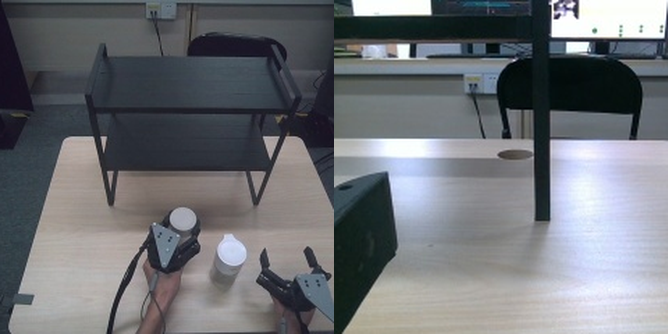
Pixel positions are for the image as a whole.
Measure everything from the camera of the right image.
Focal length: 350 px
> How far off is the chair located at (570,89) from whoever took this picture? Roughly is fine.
98 centimeters
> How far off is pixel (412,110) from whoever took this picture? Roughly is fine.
151 centimeters
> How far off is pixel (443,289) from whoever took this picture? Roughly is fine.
17 centimeters
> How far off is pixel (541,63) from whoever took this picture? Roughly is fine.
19 centimeters
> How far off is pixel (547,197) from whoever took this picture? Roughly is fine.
22 centimeters
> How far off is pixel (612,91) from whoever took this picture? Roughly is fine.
95 centimeters
